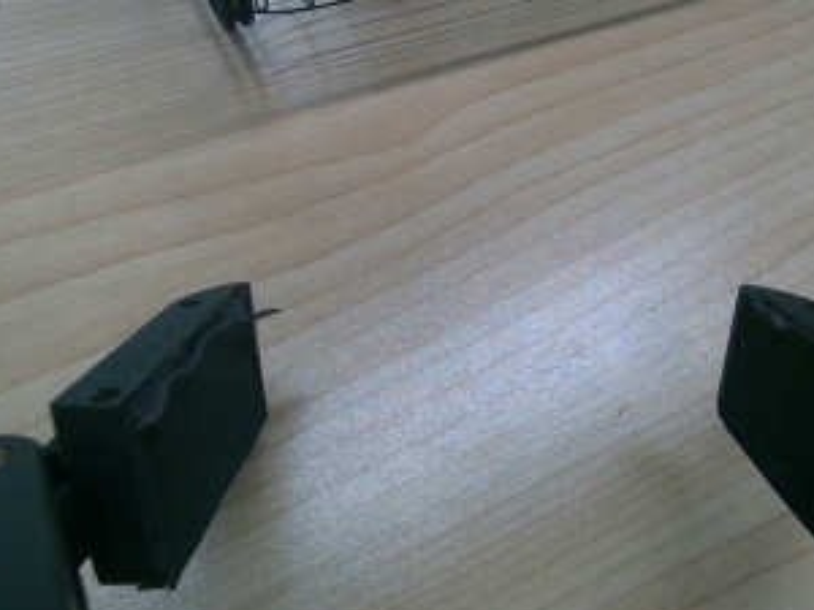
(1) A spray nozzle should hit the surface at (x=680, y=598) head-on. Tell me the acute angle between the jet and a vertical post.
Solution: ~0 degrees
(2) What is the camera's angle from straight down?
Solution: ~30 degrees
